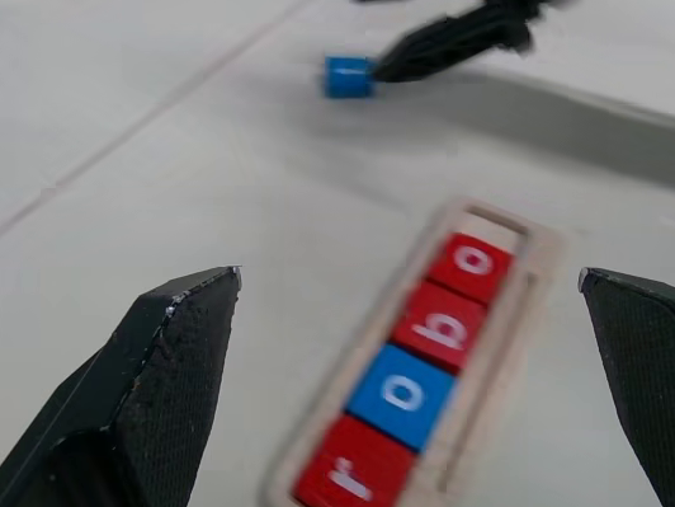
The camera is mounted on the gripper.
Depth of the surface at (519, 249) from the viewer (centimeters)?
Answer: ~23.7 cm.
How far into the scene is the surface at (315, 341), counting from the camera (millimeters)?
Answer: ~205 mm.
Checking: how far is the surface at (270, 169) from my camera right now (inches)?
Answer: ~10.8 in.
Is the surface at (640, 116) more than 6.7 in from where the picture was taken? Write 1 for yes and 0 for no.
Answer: 1
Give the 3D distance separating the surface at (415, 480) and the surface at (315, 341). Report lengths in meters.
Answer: ~0.066 m.
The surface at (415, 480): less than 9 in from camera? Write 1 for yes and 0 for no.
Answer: 1
